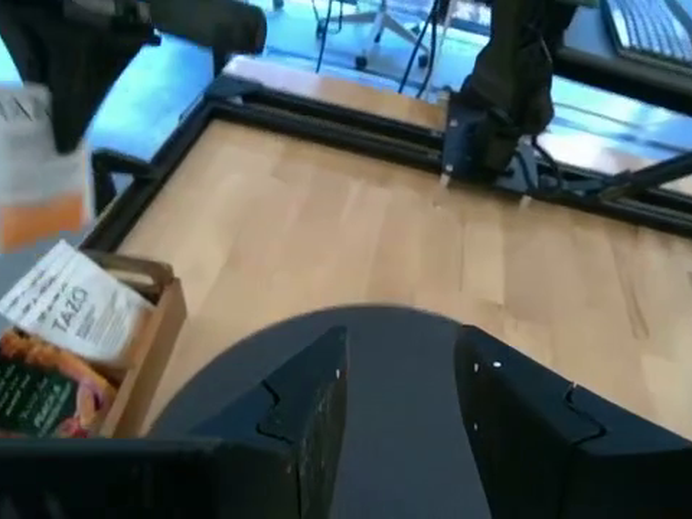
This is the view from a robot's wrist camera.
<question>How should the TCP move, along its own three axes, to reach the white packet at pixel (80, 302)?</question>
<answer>left 21.2 cm, down 8.2 cm and forward 20.3 cm</answer>
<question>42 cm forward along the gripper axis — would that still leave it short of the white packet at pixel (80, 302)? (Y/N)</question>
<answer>N</answer>
